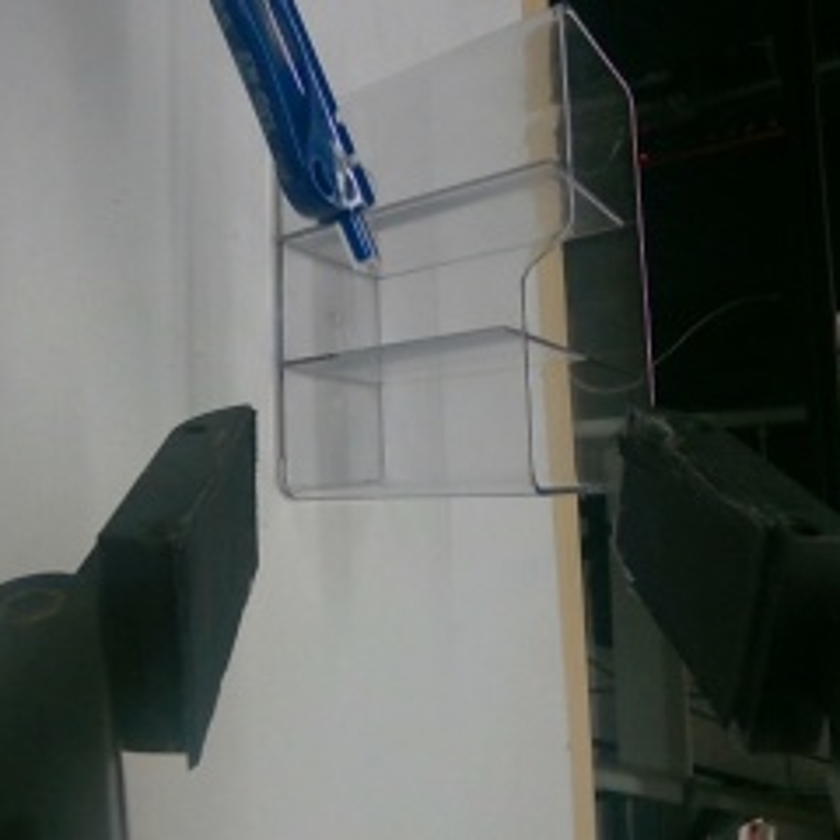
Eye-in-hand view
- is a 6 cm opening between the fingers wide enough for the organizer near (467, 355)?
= no
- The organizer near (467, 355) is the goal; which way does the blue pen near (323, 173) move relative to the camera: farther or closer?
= farther
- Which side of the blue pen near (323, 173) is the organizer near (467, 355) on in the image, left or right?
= right
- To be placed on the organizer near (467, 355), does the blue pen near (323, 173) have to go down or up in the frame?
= down
